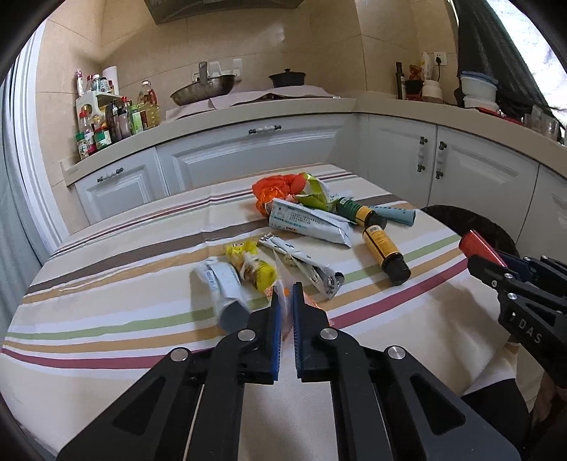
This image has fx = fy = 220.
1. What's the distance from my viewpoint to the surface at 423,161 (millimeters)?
572 mm.
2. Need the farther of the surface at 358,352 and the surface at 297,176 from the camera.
The surface at 297,176.
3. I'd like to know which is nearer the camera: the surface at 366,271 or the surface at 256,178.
The surface at 366,271.
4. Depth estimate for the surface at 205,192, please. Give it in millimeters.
425 mm.
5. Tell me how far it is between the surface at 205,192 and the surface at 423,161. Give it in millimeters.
648 mm.
